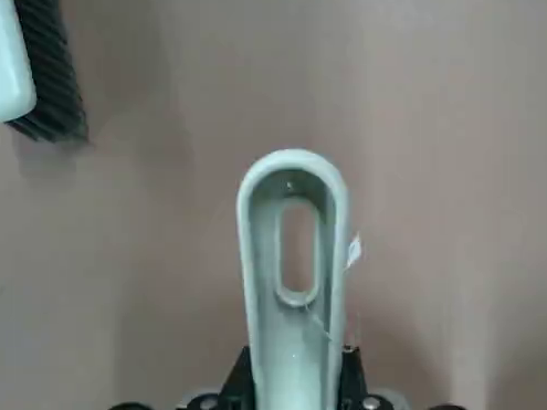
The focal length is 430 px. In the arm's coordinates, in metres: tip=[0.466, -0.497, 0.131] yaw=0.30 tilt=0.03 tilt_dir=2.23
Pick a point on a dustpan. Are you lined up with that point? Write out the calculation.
Dustpan: at (293, 379)
Where the gripper would land: (303, 369)
Error right in the picture ≈ -0.003 m
Error up in the picture ≈ 0.002 m
Picture right, in the arm's axes = (cos(yaw), sin(yaw)) = (cos(0.30), sin(0.30)) = (0.955, 0.296)
Picture up, in the arm's axes = (-sin(yaw), cos(yaw)) = (-0.296, 0.955)
Move = error right · picture right + error up · picture up = -0.003 · (0.955, 0.296) + 0.002 · (-0.296, 0.955) = (-0.003, 0.001) m
New position = tip + move = (0.466, -0.497) + (-0.003, 0.001) = (0.463, -0.496) m
Length of the move = √((-0.003)² + 0.001²) = 0.003 m
Lined up (within 0.02 m)? 0.003 < 0.02, so yes
